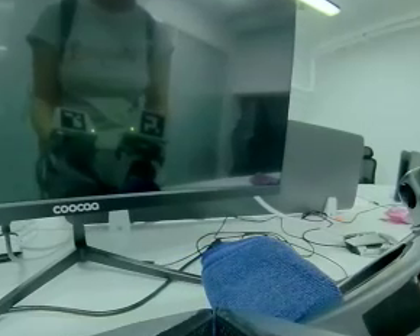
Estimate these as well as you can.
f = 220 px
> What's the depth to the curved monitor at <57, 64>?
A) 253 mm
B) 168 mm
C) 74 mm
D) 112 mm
B) 168 mm
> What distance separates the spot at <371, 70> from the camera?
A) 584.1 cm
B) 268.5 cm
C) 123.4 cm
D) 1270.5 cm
B) 268.5 cm
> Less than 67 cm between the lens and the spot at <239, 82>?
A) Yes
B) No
A) Yes
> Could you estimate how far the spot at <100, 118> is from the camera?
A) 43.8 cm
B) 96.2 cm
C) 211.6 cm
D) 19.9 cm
D) 19.9 cm
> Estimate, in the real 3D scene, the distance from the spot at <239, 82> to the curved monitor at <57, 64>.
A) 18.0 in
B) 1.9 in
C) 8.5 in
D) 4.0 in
C) 8.5 in
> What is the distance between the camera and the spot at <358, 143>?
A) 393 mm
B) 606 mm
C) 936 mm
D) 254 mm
B) 606 mm
